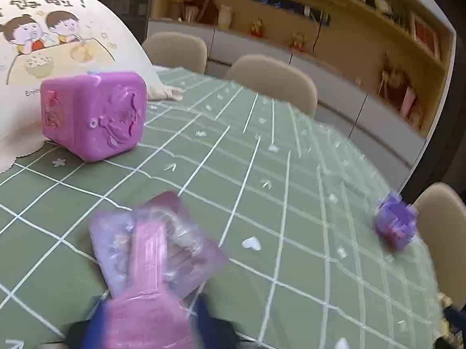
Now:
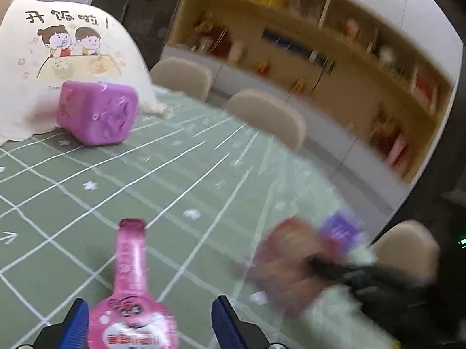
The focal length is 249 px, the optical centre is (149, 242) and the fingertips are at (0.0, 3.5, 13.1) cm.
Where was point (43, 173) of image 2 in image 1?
[37, 221]
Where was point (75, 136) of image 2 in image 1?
[72, 152]
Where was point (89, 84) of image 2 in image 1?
[76, 78]
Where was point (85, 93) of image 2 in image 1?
[74, 93]
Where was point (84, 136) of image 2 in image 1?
[84, 150]
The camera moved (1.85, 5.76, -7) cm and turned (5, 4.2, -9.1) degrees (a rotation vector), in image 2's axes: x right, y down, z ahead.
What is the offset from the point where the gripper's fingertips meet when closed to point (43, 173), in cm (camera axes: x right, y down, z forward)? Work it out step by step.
Match in image 1: (37, 221)
Lens distortion: too large to triangulate
Estimated depth ≈ 23.6 cm
Right of the camera ≈ -11.0 cm
Down from the camera ≈ -7.3 cm
From the fingertips = (right, down, depth) - fingertips = (-11.0, -7.3, 23.6) - (0.0, 3.5, 13.1) = (-11.0, -10.8, 10.5) cm
Between the fingers? no
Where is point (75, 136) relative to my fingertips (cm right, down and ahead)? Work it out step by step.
Match in image 1: (72, 152)
Lens distortion: too large to triangulate
Estimated depth ≈ 28.5 cm
Right of the camera ≈ -9.3 cm
Down from the camera ≈ -13.4 cm
From the fingertips = (right, down, depth) - fingertips = (-9.3, -13.4, 28.5) - (0.0, 3.5, 13.1) = (-9.3, -16.9, 15.4) cm
Between the fingers? no
